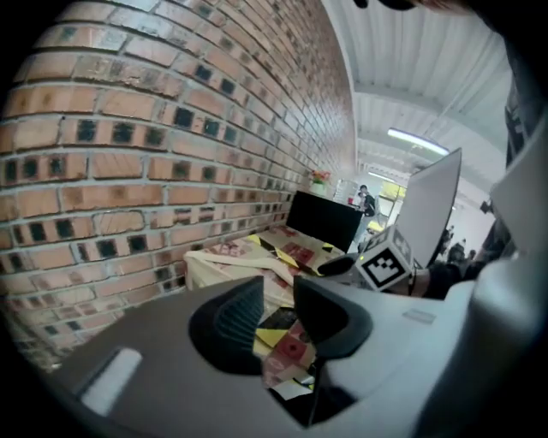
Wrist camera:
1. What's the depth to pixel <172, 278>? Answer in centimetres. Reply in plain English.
In camera coordinates, pixel <172, 278> has a depth of 31.8 centimetres.
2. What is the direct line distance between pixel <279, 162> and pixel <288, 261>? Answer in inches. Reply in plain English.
The direct distance between pixel <279, 162> and pixel <288, 261> works out to 16.2 inches.
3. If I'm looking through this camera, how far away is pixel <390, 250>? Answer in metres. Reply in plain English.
Along the camera's viewing axis, pixel <390, 250> is 0.140 metres out.
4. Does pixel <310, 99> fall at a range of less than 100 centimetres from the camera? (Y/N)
Y.
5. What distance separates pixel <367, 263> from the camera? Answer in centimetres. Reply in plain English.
The camera sees pixel <367, 263> at a depth of 15.9 centimetres.
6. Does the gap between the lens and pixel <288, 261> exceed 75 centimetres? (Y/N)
N.
